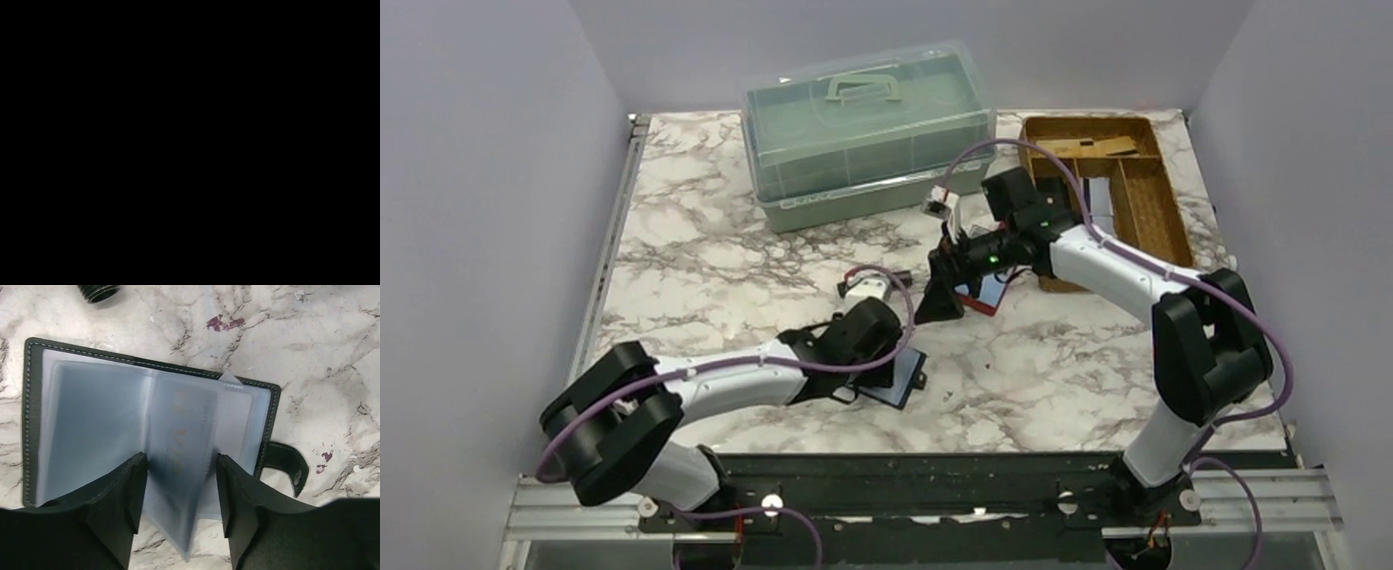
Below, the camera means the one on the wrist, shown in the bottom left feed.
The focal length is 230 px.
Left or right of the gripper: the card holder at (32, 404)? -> left
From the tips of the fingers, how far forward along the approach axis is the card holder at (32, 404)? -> 1.8cm
